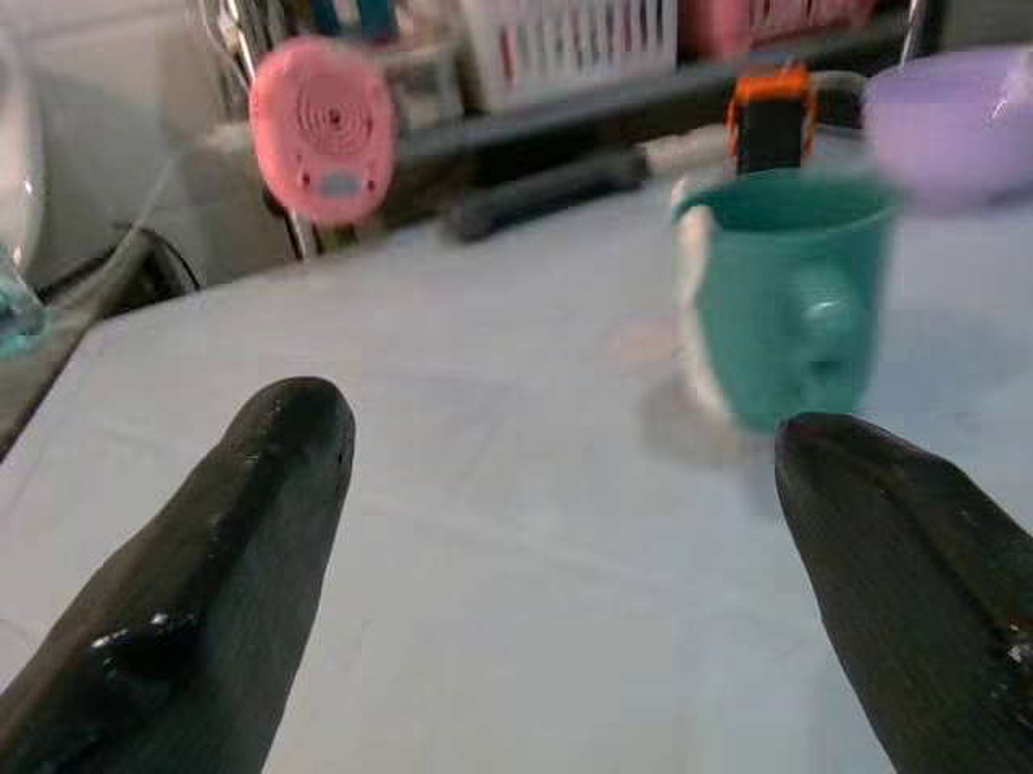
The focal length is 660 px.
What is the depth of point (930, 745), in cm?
6.7
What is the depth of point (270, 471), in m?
0.072
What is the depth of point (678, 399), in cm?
29.3
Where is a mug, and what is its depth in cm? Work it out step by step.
Location: (780, 273)
Opposite edges: (677, 300), (880, 300)
Span in the image = 880 - 677 = 203 px
True span ≈ 7.4 cm
Distance from the camera = focal length * true span / span in the image = 660 * 7.4 / 203 = 24.1 cm
